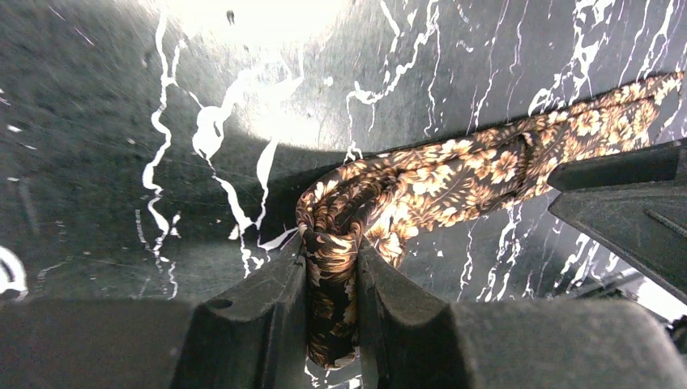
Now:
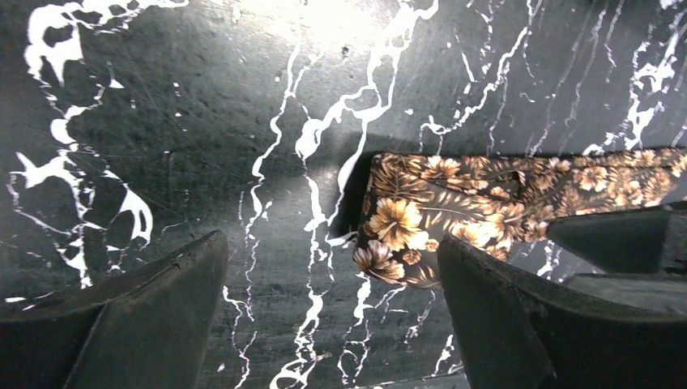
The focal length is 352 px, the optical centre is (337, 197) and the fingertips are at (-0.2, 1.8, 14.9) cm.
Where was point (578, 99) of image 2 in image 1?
[520, 41]
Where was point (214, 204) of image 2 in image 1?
[103, 231]
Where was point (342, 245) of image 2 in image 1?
[279, 247]
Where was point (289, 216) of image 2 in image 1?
[206, 227]
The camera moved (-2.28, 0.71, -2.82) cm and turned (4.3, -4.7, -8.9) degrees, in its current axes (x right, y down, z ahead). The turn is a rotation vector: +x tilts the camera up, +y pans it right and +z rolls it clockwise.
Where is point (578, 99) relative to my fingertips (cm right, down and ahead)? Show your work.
Same point in image 1: (520, 41)
Lens distortion: small
With the camera's turn undone = (520, 41) rotated by (-4.3, 4.7, 8.9) degrees = (573, 97)
Parallax in x = 573 - 578 = -5 px, too small to triangulate
Depth by eye: about 23.1 cm
Right of the camera: about 16.1 cm
Down from the camera: about -6.6 cm
Offset = (right, down, depth) - fingertips = (16.1, -6.6, 23.1) - (-0.2, 1.8, 14.9) = (16.3, -8.4, 8.2) cm
Would closing now pinch that exact spot? no
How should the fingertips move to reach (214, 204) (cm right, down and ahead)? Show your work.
Same point in image 1: (103, 231)
Lens distortion: small
With the camera's turn undone = (103, 231) rotated by (-4.3, 4.7, 8.9) degrees = (137, 222)
Parallax in x = 137 - 214 = -77 px
Pixels from centre = 137 - 337 = -200 px
Depth = (focal length * move right - pixels from centre * move ahead) / parallax = (352 * (-2.28) - (-200) * (-2.82)) / (-77) = (-802.56 - 564) / (-77) = -1366.56 / (-77) = 17.7 cm
Right of the camera = (x - centre x) * depth / focal length = (214 - 337) * 17.7 / 352 = -6.2 cm
Down from the camera = (y - centre y) * depth / focal length = (204 - 197) * 17.7 / 352 = 0.4 cm
Offset = (right, down, depth) - fingertips = (-6.2, 0.4, 17.7) - (-0.2, 1.8, 14.9) = (-6.0, -1.4, 2.8) cm
Would closing now pinch that exact spot? no
